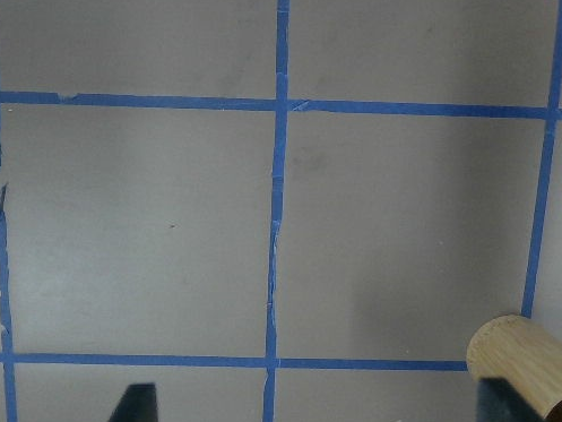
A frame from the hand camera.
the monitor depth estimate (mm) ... Can't see any monitor
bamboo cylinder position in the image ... (538, 372)
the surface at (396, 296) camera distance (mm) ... 493
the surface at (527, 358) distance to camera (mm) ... 427
